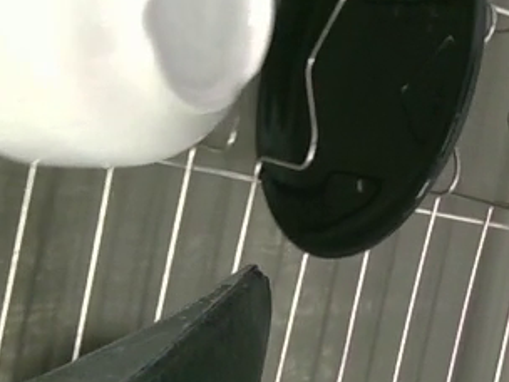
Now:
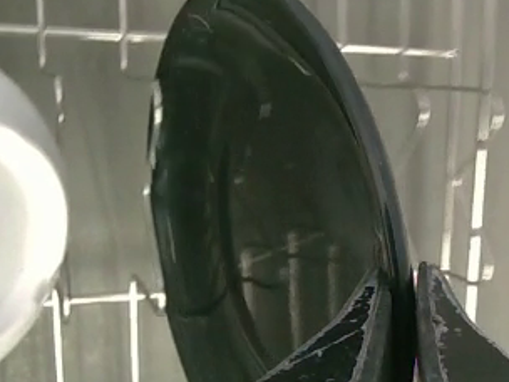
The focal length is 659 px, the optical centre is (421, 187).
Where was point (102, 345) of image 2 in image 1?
[207, 228]
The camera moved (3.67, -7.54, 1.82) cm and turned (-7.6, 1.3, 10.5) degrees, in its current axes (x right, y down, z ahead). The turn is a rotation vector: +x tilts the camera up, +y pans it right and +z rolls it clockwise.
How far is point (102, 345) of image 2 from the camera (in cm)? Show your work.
Match in image 1: (207, 228)
Lens distortion: small
Without the rotation = (207, 228) rotated by (7.6, -1.3, -10.5) degrees = (194, 181)
Disparity in y = 181 − 345 = -164 px
Pixels from centre = 181 − 187 = -6 px
Depth = (focal length × move down − pixels from centre × move ahead) ÷ disparity = (659 × (-7.54) − (-6) × 1.82) ÷ (-164) = (-4968.86 − (-10.92)) ÷ (-164) = -4957.94 ÷ (-164) = 30.2 cm
